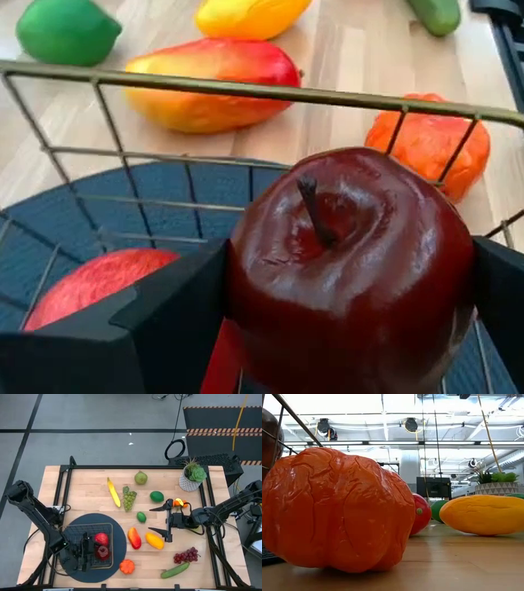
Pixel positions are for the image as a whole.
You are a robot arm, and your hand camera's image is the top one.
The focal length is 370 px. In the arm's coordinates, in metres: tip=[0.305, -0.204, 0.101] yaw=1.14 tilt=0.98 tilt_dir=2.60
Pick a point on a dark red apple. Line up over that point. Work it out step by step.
Dark red apple: pixel (350, 273)
Spot straight below the gripper: (345, 256)
Gap right in the image ≈ -0.005 m
Gap up in the image ≈ -0.015 m
Image right, in the arm's axes = (cos(yaw), sin(yaw)) = (cos(1.14), sin(1.14)) = (0.418, 0.909)
Image up, in the arm's axes = (-sin(yaw), cos(yaw)) = (-0.909, 0.418)
Move = gap right · image right + gap up · image up = -0.005 · (0.418, 0.909) + (-0.015) · (-0.909, 0.418) = (0.012, -0.011) m
New position = tip + move = (0.305, -0.204) + (0.012, -0.011) = (0.317, -0.215) m
Length of the move = √(0.012² + (-0.011)²) = 0.016 m
Lined up to begin with (within 0.02 m)? 0.016 < 0.02, so yes
